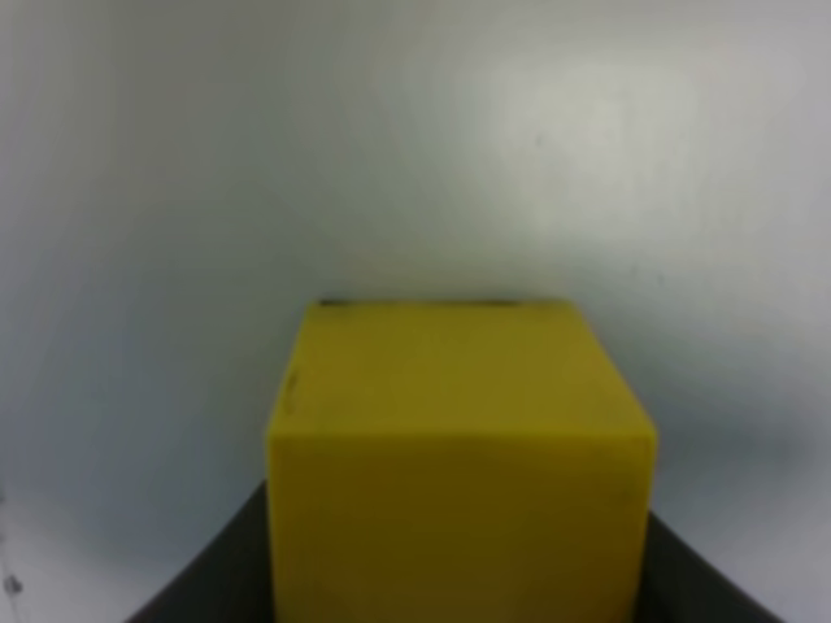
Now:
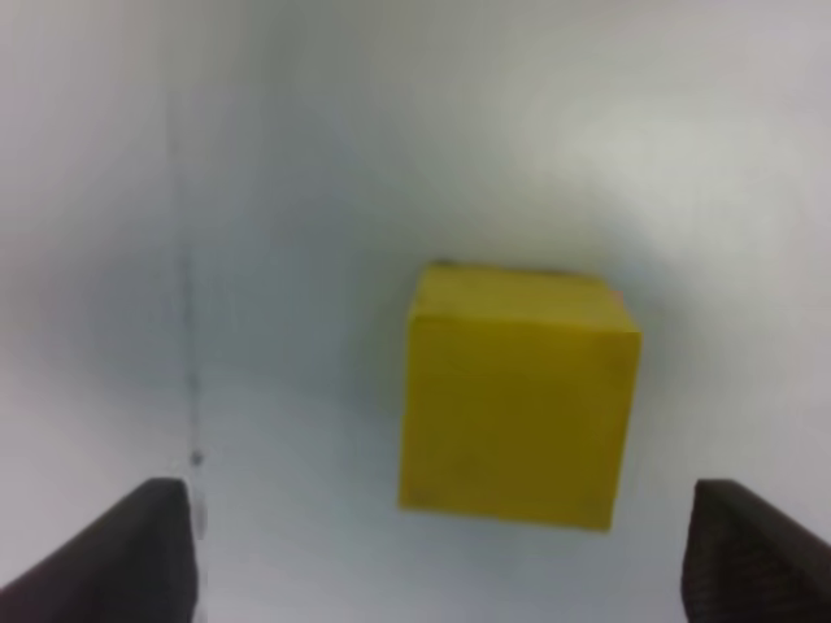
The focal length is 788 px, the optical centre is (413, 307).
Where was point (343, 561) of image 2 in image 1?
out of view
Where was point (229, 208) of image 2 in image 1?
[65, 233]
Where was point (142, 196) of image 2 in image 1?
out of view
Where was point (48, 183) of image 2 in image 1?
out of view
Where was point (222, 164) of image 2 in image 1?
[48, 174]
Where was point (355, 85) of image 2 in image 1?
[222, 57]
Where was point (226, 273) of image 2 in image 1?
[72, 319]
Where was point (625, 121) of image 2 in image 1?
[600, 96]
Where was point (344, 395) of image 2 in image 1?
[248, 465]
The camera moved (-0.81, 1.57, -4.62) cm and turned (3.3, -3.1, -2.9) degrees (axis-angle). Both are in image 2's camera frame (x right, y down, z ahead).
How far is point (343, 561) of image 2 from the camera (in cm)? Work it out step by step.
Same point in image 1: out of view, so can't triangulate
Depth by eye ≈ 21.7 cm
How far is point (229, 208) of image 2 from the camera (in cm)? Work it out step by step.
Same point in image 1: (65, 233)
Lens distortion: small
Corrected for the turn = (65, 233) rotated by (-3.3, 3.1, 2.9) degrees = (119, 264)
Disparity in x = 119 − 229 = -110 px
Pixels from centre = 119 − 413 = -294 px
Depth = (focal length × move right − pixels from centre × move ahead) / disparity = (788 × (-0.81) − (-294) × (-4.62)) / (-110) = (-638.28 − 1358.28) / (-110) = -1996.56 / (-110) = 18.2 cm
